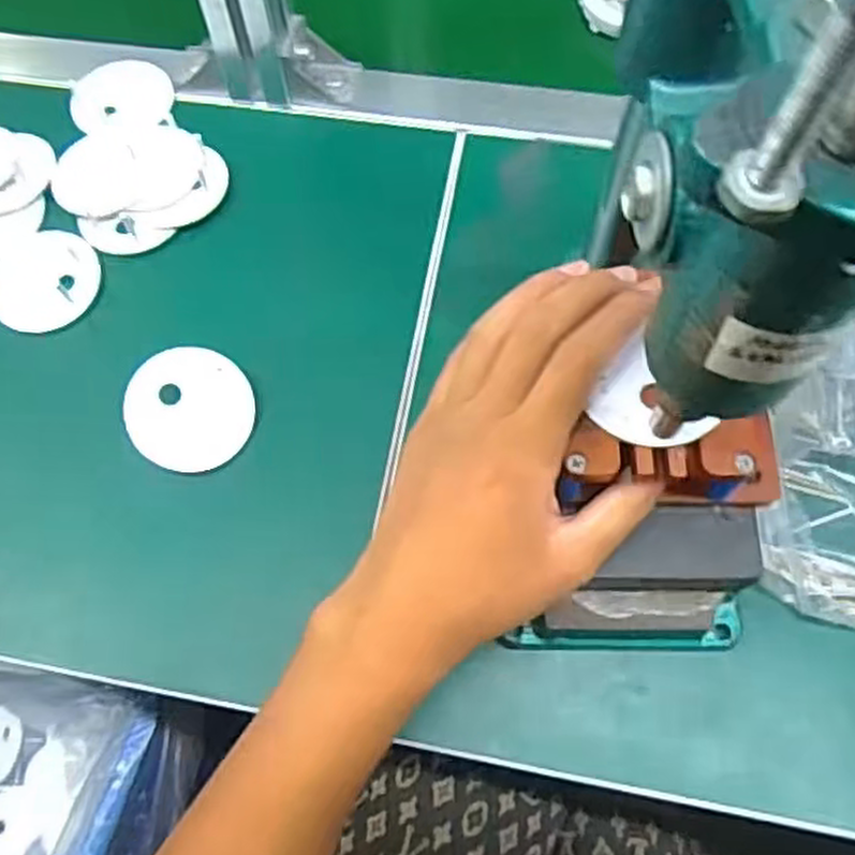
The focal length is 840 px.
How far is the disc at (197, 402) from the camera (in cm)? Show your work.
Edges: (121, 410), (257, 410)
Actual size ≈ 6.8 cm
Size in pixels = 257 − 121 = 136 px
Depth = focal length × actual size / size in pixels = 840 × 6.8 / 136 = 42.0 cm
